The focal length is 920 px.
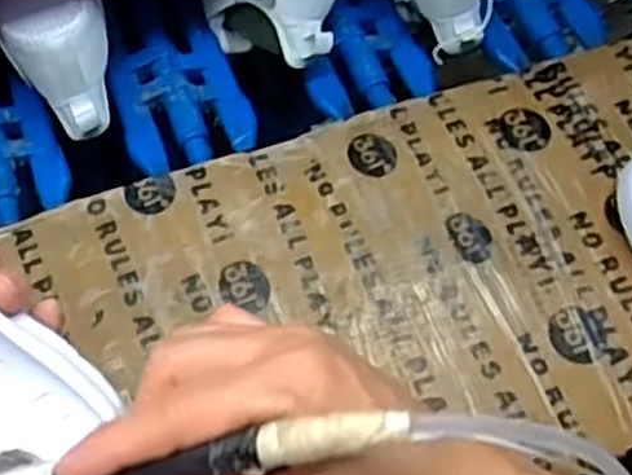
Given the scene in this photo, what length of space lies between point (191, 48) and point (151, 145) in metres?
0.10

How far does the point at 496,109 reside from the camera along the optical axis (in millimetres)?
642

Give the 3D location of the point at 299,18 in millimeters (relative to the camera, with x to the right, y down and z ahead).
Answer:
(-12, -153, 635)

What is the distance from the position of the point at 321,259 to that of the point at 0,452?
26.0 centimetres

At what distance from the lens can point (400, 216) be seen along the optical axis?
0.60 metres

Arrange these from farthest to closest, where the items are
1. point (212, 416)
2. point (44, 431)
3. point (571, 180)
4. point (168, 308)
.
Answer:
1. point (571, 180)
2. point (168, 308)
3. point (44, 431)
4. point (212, 416)

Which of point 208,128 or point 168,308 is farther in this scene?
point 208,128

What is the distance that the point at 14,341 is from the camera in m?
0.35

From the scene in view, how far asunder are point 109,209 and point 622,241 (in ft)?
1.06

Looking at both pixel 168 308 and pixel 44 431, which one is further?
pixel 168 308

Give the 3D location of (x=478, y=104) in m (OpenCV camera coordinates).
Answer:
(0.109, -0.092, 0.642)

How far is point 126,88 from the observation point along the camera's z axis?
0.67 m

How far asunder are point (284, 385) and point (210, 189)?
0.29m

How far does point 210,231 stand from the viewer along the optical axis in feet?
1.91

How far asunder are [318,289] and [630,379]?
0.605 ft

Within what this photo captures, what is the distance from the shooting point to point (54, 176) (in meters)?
0.63

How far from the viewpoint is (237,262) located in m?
0.57

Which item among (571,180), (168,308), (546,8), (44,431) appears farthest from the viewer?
(546,8)

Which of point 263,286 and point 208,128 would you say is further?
point 208,128

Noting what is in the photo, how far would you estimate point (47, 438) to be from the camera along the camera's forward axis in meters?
0.37

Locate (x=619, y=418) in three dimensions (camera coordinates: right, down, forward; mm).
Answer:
(168, 100, 565)

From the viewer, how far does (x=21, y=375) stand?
1.215ft

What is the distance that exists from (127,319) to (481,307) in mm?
212
